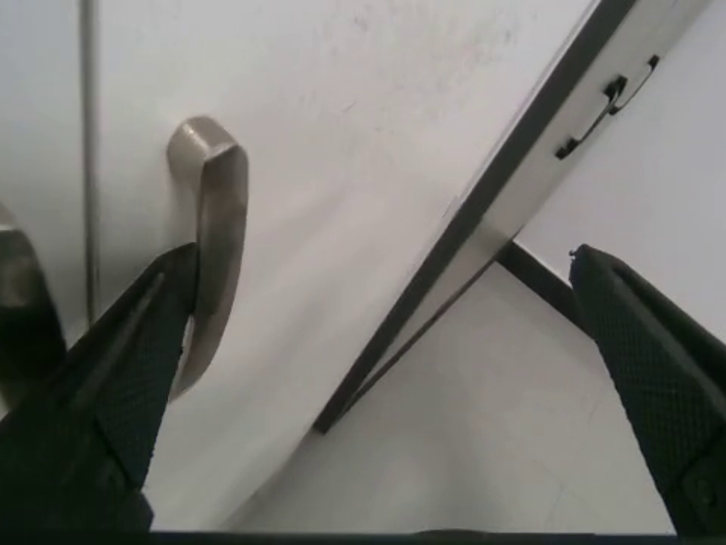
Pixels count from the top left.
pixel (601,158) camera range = 1.128 m.
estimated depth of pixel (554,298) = 1.308 m.
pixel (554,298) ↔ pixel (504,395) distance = 0.384 m.
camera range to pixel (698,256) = 1.106 m.
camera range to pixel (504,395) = 1.044 m.
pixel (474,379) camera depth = 1.029 m.
